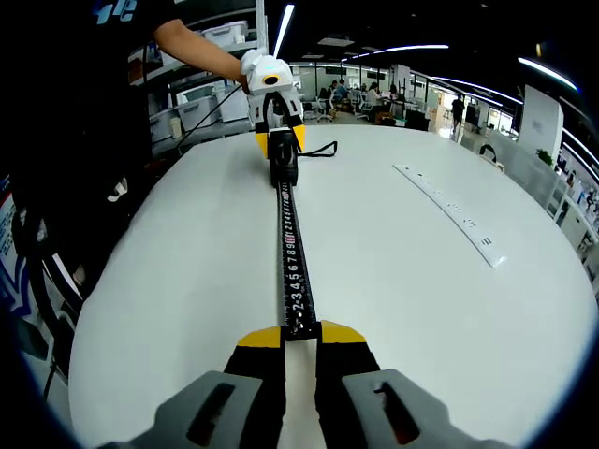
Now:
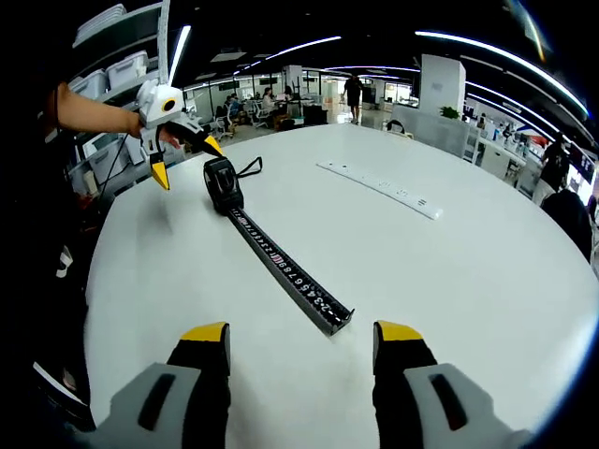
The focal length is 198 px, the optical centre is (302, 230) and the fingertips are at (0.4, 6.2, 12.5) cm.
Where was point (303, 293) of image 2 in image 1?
[287, 281]
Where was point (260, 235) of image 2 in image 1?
[291, 213]
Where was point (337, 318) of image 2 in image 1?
[301, 324]
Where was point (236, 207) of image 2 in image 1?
[288, 181]
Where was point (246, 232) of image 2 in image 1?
[281, 206]
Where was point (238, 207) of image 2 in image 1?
[289, 182]
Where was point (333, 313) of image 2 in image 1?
[301, 317]
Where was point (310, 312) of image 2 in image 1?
[279, 304]
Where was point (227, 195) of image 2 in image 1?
[282, 168]
